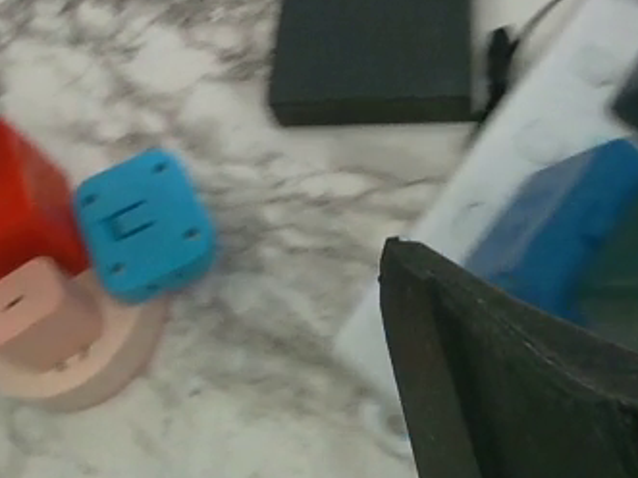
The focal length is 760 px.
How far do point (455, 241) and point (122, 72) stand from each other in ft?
0.78

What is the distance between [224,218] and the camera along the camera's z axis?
0.38m

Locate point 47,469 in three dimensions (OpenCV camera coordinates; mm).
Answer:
(-126, 107, 347)

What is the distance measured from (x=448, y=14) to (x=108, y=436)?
0.26 metres

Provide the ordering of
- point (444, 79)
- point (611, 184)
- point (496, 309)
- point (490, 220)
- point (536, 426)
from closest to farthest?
point (536, 426) → point (496, 309) → point (611, 184) → point (490, 220) → point (444, 79)

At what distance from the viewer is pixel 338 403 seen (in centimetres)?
33.3

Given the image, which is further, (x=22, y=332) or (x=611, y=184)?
(x=22, y=332)

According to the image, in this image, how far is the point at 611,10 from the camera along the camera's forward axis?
1.043 ft

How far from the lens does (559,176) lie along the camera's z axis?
0.26 m

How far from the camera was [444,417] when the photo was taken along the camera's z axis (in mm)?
117

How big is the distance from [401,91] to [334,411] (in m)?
0.15

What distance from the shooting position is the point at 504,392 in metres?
0.09

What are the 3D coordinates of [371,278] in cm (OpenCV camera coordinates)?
(2.2, 1.7, 35.2)

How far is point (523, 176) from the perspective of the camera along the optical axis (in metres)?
0.30

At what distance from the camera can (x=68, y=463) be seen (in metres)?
0.35

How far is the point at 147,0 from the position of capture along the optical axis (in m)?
0.45

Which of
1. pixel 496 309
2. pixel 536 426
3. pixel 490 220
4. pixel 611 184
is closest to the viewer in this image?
pixel 536 426

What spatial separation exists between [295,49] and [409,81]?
0.204 feet

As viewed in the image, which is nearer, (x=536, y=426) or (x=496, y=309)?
(x=536, y=426)

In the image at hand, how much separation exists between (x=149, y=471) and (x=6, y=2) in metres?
0.33

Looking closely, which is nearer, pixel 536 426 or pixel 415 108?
pixel 536 426

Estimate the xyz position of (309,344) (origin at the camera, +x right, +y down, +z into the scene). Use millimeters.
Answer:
(-5, 46, 346)

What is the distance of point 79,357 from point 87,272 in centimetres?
3.8
